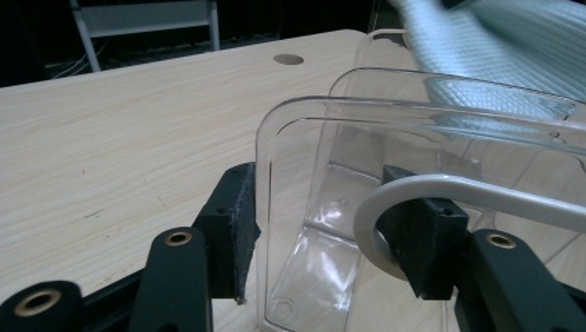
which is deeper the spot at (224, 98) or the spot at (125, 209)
The spot at (224, 98)
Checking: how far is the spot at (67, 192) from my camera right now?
23.1 cm
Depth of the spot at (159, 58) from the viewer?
204.9 cm
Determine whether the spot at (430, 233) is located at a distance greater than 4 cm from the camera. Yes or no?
Yes
